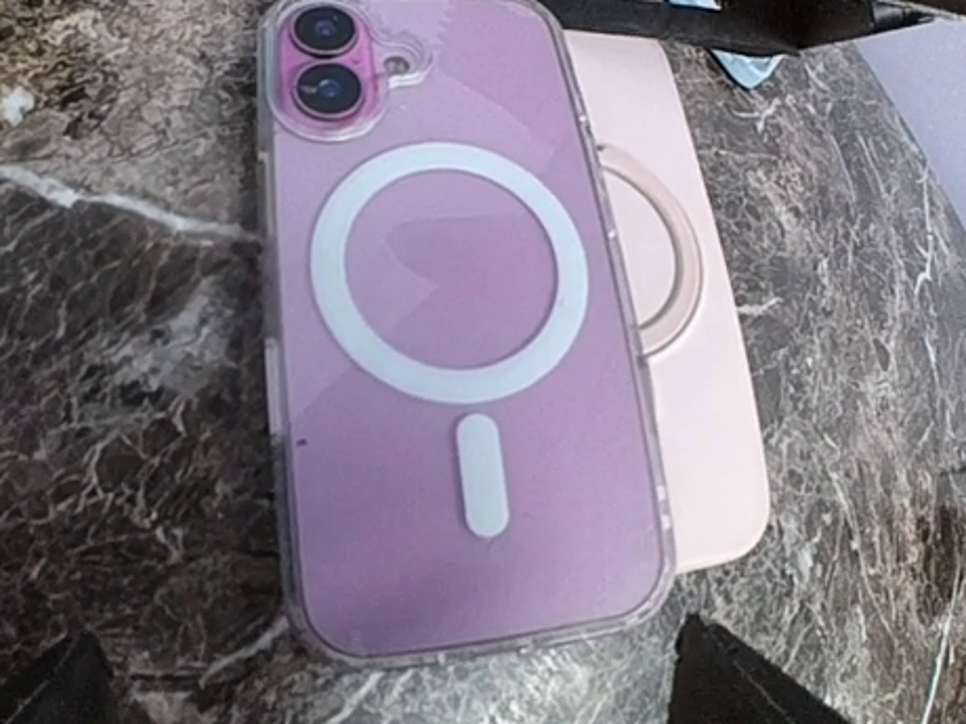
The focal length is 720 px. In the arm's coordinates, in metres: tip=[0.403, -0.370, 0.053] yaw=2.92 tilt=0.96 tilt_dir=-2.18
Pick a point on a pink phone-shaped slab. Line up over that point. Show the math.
Pink phone-shaped slab: at (710, 433)
Where the gripper would land: (322, 668)
Gap right in the image: about 0.086 m
Gap up in the image: about 0.045 m
Image right, in the arm's axes = (cos(yaw), sin(yaw)) = (cos(2.92), sin(2.92)) = (-0.976, 0.220)
Image up, in the arm's axes = (-sin(yaw), cos(yaw)) = (-0.220, -0.976)
Move = gap right * image right + gap up * image up = 0.086 * (-0.976, 0.220) + 0.045 * (-0.220, -0.976) = (-0.094, -0.025) m
New position = tip + move = (0.403, -0.370) + (-0.094, -0.025) = (0.309, -0.395) m
Length of the move = sqrt((-0.094)^2 + (-0.025)^2) = 0.097 m
Lined up before moving (within 0.02 m)? 0.097 >= 0.02, so no
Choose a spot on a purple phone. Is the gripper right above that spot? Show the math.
Purple phone: at (471, 496)
Where the gripper would land: (322, 668)
Gap right in the image: about 0.024 m
Gap up in the image: about 0.031 m
Image right, in the arm's axes = (cos(yaw), sin(yaw)) = (cos(2.92), sin(2.92)) = (-0.976, 0.220)
Image up, in the arm's axes = (-sin(yaw), cos(yaw)) = (-0.220, -0.976)
Move = gap right * image right + gap up * image up = 0.024 * (-0.976, 0.220) + 0.031 * (-0.220, -0.976) = (-0.030, -0.025) m
New position = tip + move = (0.403, -0.370) + (-0.030, -0.025) = (0.373, -0.395) m
Length of the move = sqrt((-0.030)^2 + (-0.025)^2) = 0.039 m
Lined up (within 0.02 m)? 0.039 >= 0.02, so no
